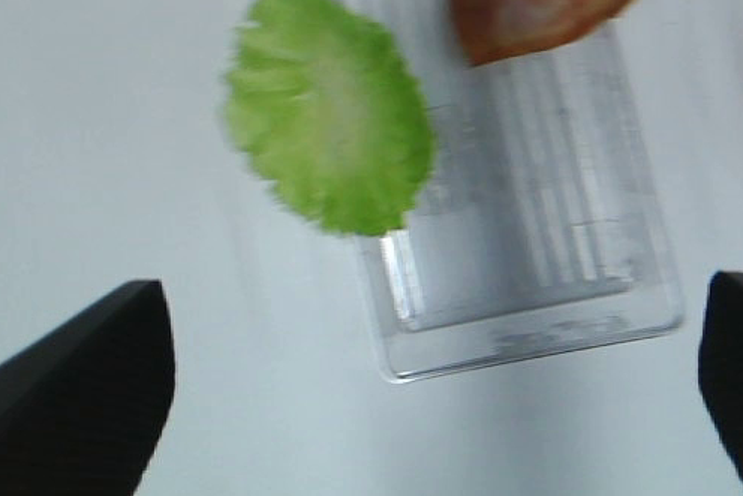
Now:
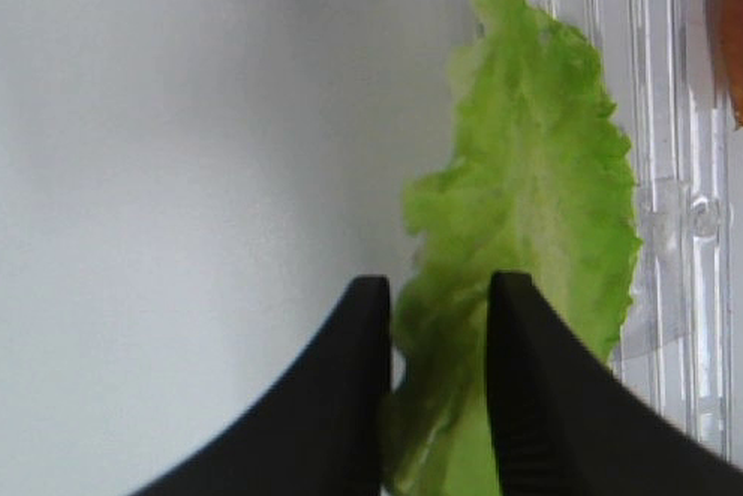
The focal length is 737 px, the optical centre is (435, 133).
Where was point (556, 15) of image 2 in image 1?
[366, 25]
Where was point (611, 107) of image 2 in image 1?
[402, 69]
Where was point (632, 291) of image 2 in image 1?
[436, 177]
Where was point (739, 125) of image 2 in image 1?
[470, 70]
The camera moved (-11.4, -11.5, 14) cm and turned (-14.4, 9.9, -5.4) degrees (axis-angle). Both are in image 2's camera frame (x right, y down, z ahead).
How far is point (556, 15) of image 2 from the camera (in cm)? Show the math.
Same point in image 1: (366, 25)
Lens distortion: small
Corrected for the turn = (366, 25) rotated by (14.4, -9.9, 5.4) degrees = (244, -196)
Parallax in x = 244 - 556 = -312 px
Pixels from centre = 244 - 435 = -191 px
Depth = (focal length · move right - pixels from centre · move ahead) / parallax = (737 · (-11.4) - (-191) · 14) / (-312) = (-8401.8 - (-2674)) / (-312) = -5727.8 / (-312) = 18.4 cm
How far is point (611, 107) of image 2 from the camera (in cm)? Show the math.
Same point in image 1: (402, 69)
Lens distortion: small
Corrected for the turn = (402, 69) rotated by (14.4, -9.9, 5.4) degrees = (282, -140)
Parallax in x = 282 - 611 = -329 px
Pixels from centre = 282 - 435 = -153 px
Depth = (focal length · move right - pixels from centre · move ahead) / parallax = (737 · (-11.4) - (-153) · 14) / (-329) = (-8401.8 - (-2142)) / (-329) = -6259.8 / (-329) = 19.0 cm
